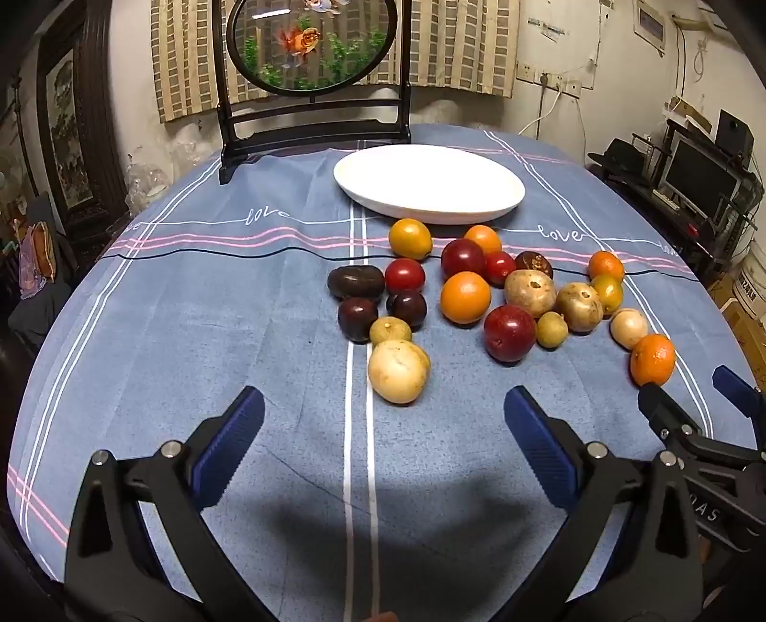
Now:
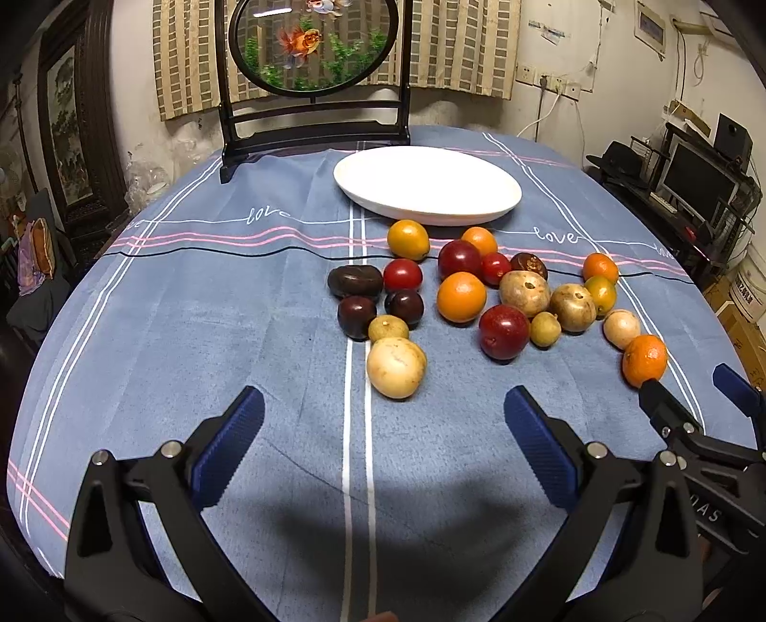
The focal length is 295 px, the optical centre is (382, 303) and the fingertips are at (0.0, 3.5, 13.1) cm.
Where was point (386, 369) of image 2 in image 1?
[388, 373]
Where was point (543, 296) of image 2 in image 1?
[549, 296]
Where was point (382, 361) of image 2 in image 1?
[384, 364]
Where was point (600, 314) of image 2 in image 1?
[606, 313]
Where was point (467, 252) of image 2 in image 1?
[470, 251]
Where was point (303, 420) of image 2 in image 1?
[302, 427]
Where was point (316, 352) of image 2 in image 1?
[315, 355]
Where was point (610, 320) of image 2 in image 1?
[617, 319]
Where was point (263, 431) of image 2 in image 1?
[261, 437]
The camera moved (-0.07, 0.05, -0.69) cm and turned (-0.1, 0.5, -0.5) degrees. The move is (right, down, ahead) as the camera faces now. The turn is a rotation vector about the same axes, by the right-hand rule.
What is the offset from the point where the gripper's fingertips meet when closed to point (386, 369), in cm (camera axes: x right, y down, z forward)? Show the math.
In image 1: (388, 373)
Lens distortion: small
Without the rotation = (388, 373) rotated by (0.1, -0.5, 0.5) degrees = (385, 372)
Shift in y = 372 − 369 = 3 px, too small to triangulate
Estimated depth ≈ 16.5 cm
Right of the camera = (x − centre x) × depth / focal length = (386 − 382) × 16.5 / 295 = 0.2 cm
Down from the camera = (y − centre y) × depth / focal length = (369 − 303) × 16.5 / 295 = 3.7 cm
From the fingertips = (right, down, depth) − fingertips = (0.2, 3.7, 16.5) − (0.0, 3.5, 13.1) = (0.2, 0.2, 3.4) cm
Between the fingers? no
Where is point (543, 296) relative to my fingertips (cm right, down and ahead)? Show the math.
In image 1: (549, 296)
Lens distortion: too large to triangulate
Estimated depth ≈ 21.7 cm
Right of the camera ≈ 13.2 cm
Down from the camera ≈ -0.5 cm
From the fingertips = (right, down, depth) − fingertips = (13.2, -0.5, 21.7) − (0.0, 3.5, 13.1) = (13.2, -4.0, 8.6) cm
Between the fingers? no
